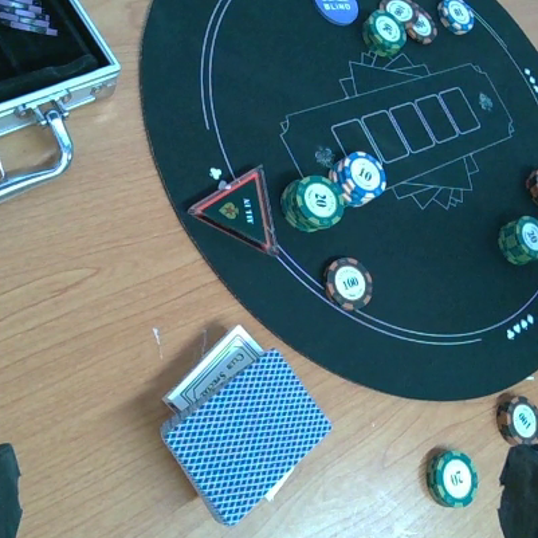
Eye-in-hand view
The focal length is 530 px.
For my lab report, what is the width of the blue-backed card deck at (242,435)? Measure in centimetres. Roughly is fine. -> about 9 centimetres
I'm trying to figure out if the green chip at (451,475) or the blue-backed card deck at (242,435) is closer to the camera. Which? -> the blue-backed card deck
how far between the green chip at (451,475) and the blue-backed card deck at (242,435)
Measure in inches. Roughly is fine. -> about 7 inches
